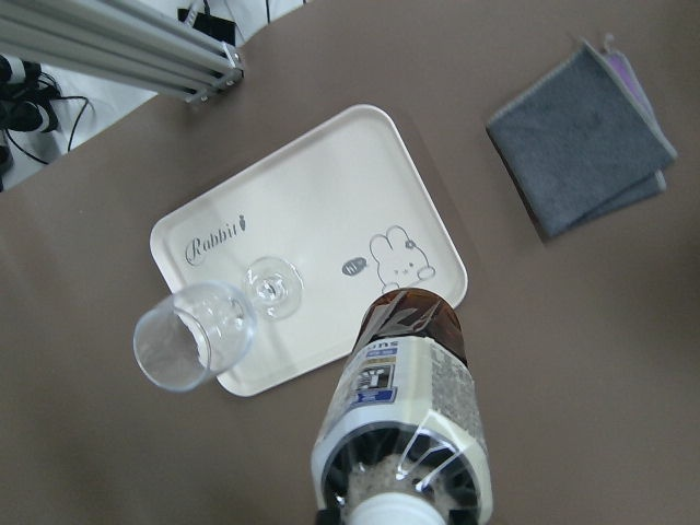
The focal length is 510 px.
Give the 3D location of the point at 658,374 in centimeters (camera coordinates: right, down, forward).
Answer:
(29.5, 10.9, 48.5)

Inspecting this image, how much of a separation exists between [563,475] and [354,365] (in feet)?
1.33

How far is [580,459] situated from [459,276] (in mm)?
226

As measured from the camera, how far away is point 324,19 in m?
0.50

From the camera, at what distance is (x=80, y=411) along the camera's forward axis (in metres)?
0.65

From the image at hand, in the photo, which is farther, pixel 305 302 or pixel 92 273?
pixel 92 273

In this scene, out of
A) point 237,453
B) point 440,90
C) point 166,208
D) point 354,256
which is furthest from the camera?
point 237,453

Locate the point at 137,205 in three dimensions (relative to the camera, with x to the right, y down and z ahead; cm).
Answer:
(-24.5, -6.4, 57.8)

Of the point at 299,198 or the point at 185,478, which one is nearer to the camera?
the point at 299,198

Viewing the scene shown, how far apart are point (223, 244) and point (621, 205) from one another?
403mm

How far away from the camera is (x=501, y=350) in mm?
515

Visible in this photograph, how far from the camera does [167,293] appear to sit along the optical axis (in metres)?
0.59

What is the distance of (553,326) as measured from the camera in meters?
0.50

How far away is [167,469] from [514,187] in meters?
0.53

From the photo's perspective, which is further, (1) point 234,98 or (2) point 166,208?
(2) point 166,208

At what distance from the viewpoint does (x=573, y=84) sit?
449 millimetres

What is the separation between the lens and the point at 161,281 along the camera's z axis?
0.59 m

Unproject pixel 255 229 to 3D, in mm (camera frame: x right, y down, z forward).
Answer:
(-104, -35, 550)

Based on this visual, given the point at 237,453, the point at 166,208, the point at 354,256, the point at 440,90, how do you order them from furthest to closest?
the point at 237,453
the point at 166,208
the point at 354,256
the point at 440,90

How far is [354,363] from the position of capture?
0.771 feet

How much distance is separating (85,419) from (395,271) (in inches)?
17.74

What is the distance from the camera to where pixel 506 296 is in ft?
1.66

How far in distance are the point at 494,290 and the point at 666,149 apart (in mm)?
195
